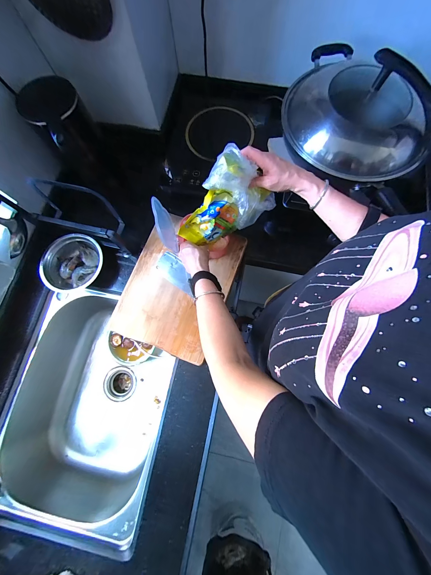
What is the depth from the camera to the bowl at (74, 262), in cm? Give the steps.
Edge pixels: (39, 262), (103, 262)
Physical size across the line of sight: about 17.4 cm
Size in the image = 103 - 39 = 64 px
Focal length: about 220 px
Distance = focal length * physical size / size in the image = 220 * 17.4 / 64 = 59.8 cm
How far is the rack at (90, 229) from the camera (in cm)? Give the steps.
Edge pixels: (30, 180), (136, 259)
Physical size across the line of sight: about 34.2 cm
Size in the image = sqrt((136 - 30)^2 + (259 - 180)^2) = 132 px
Distance = focal length * physical size / size in the image = 220 * 34.2 / 132 = 57.0 cm
